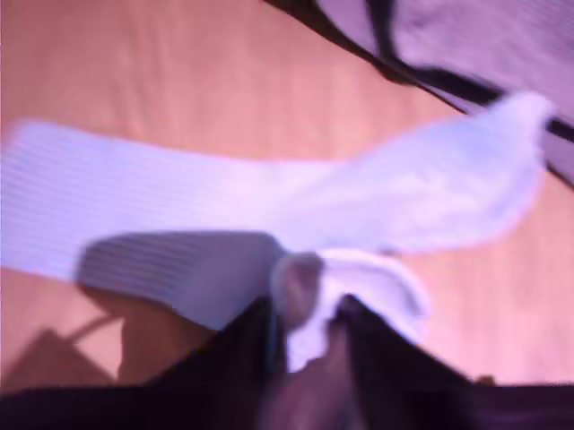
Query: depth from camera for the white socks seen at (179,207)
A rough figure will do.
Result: 18 centimetres.
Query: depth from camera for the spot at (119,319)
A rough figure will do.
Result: 17 centimetres.
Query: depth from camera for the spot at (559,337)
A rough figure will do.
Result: 15 centimetres.
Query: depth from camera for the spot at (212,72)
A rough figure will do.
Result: 21 centimetres.
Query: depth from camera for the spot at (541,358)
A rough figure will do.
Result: 15 centimetres.
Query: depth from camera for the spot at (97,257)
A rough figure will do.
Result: 17 centimetres.
